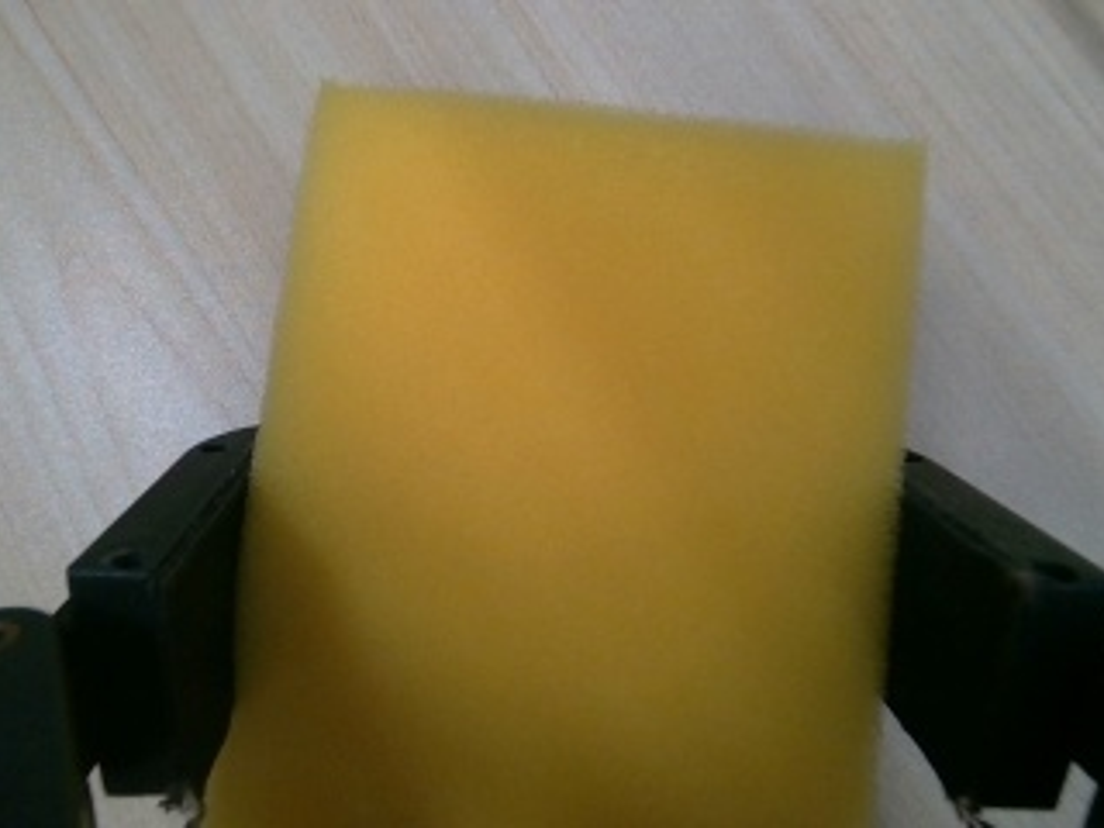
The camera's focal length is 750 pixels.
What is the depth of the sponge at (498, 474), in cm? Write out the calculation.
True size ≈ 6.9 cm
Opposite edges: (256, 454), (895, 507)
Size in pixels = √((895 - 256)² + (507 - 454)²) = 641 px
Depth = focal length × true size / size in pixels = 750 × 6.9 / 641 = 8.1 cm
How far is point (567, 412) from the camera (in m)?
0.079
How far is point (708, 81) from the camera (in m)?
0.116
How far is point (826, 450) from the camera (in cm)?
7.8
